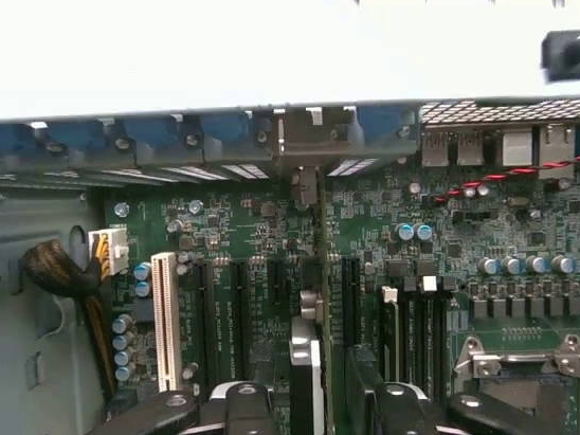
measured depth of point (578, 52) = 0.08 m.
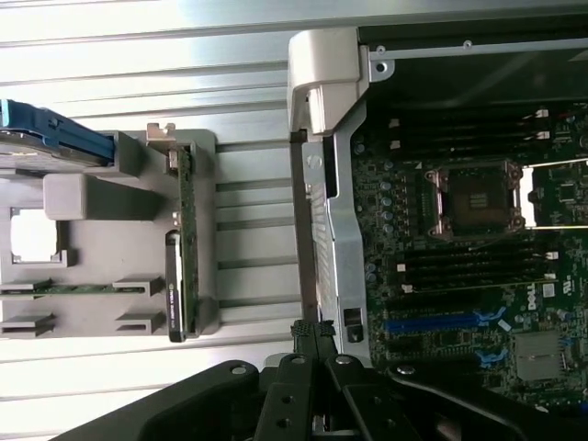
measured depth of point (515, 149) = 0.35 m.
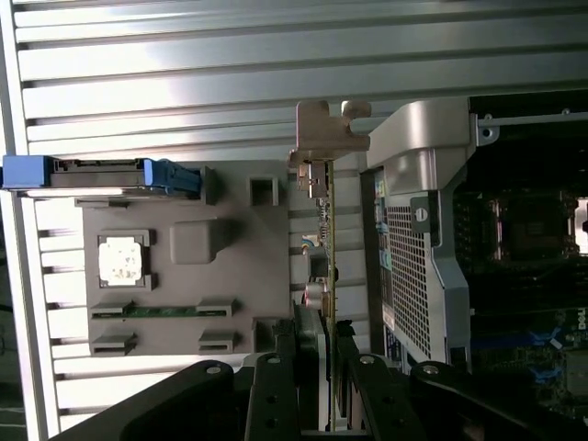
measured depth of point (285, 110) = 0.39 m.
